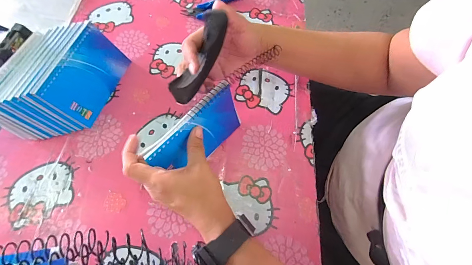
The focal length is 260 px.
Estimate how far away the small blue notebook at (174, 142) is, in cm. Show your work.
Edges: (145, 161), (229, 85)
True size ≈ 14.3 cm
Size in pixels = √((229 - 145)² + (161 - 85)²) = 113 px
Distance = focal length × true size / size in pixels = 260 × 14.3 / 113 = 32.9 cm
